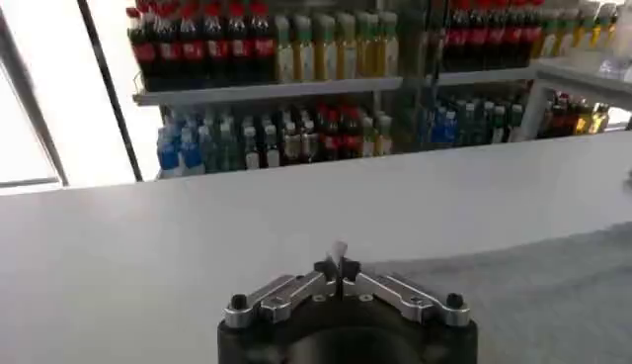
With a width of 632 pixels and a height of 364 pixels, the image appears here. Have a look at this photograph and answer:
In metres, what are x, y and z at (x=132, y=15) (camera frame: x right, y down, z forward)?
(-0.543, -0.502, 0.952)

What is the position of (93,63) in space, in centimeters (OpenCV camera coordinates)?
(-104.1, -56.8, 150.3)

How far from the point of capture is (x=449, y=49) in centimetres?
115.4

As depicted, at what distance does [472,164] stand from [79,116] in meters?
1.84

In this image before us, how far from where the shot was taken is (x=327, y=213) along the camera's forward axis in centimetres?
32.0

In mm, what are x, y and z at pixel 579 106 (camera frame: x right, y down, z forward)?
(1089, -331, 1342)

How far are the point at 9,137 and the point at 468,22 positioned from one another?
84.59 inches

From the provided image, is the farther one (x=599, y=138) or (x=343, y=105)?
(x=343, y=105)

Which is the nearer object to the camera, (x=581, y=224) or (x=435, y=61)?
(x=581, y=224)

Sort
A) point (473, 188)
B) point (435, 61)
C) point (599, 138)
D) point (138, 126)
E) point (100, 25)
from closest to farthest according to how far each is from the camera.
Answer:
point (473, 188)
point (599, 138)
point (435, 61)
point (100, 25)
point (138, 126)

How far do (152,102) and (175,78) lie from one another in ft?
0.34

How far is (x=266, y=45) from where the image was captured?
1026 mm

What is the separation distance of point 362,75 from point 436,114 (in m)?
0.37

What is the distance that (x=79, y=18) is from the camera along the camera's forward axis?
55.64 inches

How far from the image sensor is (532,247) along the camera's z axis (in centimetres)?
27.1

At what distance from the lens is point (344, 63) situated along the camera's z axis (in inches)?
43.15

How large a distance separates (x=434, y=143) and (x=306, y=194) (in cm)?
106.5

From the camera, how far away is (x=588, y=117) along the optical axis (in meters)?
1.37

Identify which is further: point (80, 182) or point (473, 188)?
point (80, 182)

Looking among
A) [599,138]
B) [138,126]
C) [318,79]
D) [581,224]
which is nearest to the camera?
[581,224]

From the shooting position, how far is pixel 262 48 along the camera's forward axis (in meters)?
1.03

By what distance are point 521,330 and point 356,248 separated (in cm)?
12.5

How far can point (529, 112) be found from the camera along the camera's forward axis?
3.646 feet
